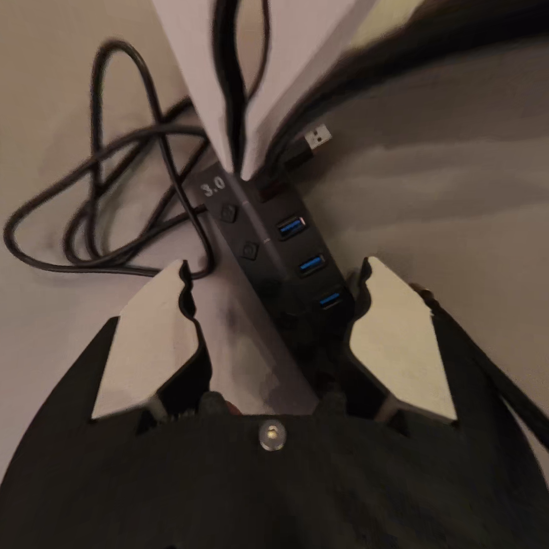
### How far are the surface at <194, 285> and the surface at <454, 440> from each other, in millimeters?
Around 141 millimeters

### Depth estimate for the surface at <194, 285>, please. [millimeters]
Around 153 millimeters

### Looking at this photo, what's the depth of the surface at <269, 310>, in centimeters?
Around 13.0 centimeters

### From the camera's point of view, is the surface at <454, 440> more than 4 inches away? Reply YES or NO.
NO

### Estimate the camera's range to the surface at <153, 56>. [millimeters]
Around 138 millimeters

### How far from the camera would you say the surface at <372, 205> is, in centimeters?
Around 14.2 centimeters

